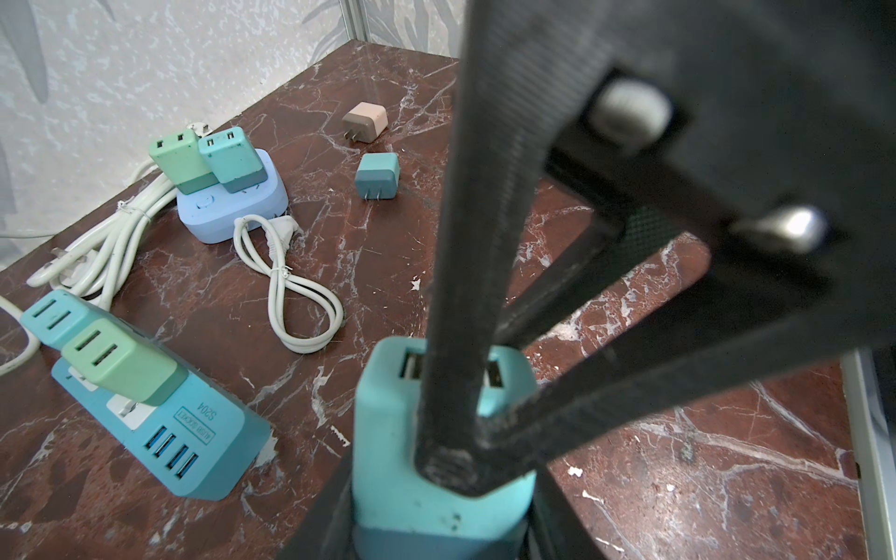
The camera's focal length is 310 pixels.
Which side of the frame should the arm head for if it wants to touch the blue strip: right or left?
left
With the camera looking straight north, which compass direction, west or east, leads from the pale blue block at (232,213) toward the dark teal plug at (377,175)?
east
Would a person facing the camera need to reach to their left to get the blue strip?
no
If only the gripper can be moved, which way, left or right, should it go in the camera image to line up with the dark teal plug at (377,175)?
left
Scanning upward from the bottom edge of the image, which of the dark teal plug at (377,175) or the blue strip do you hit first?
the blue strip
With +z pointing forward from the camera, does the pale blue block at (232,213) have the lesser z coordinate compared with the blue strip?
no
